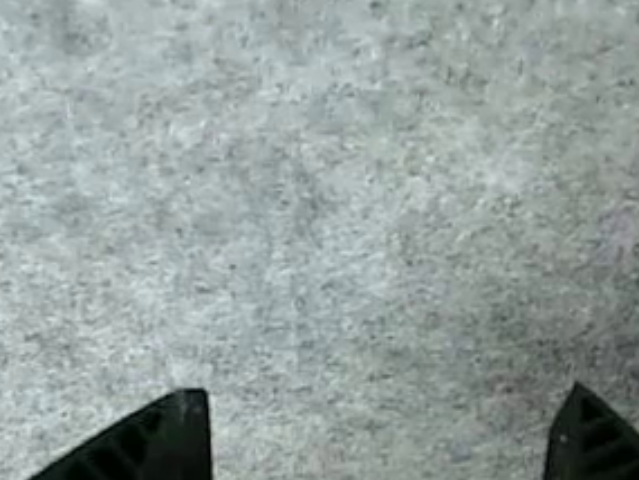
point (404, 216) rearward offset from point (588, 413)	6.4 centimeters
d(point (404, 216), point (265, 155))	2.9 centimeters
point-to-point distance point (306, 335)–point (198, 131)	5.1 centimeters
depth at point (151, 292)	19.9 centimeters
